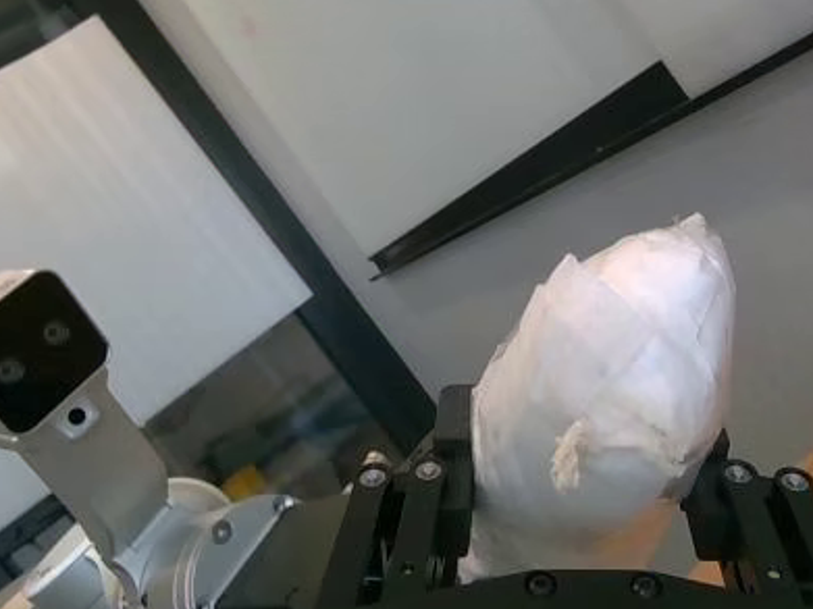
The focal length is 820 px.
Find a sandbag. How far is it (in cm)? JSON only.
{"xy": [616, 362], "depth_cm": 13.4}
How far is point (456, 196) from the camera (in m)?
1.34
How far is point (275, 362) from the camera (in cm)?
230.5
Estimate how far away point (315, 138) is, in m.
1.75
